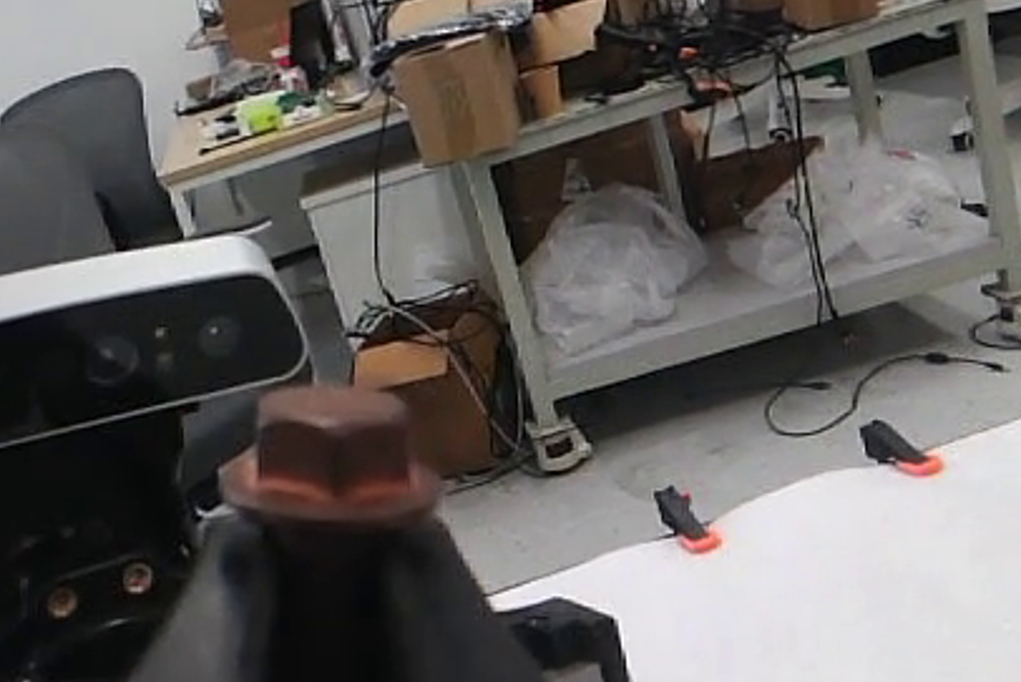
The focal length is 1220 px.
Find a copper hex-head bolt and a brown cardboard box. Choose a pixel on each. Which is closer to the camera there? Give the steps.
Copper hex-head bolt: pixel (333, 456), depth ≈ 10.5 cm
Brown cardboard box: pixel (456, 86), depth ≈ 208.9 cm
Depths: 10.5 < 208.9
Closer to the camera: copper hex-head bolt
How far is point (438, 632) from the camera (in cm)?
9.5
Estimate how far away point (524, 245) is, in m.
2.63
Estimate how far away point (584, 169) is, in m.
2.59
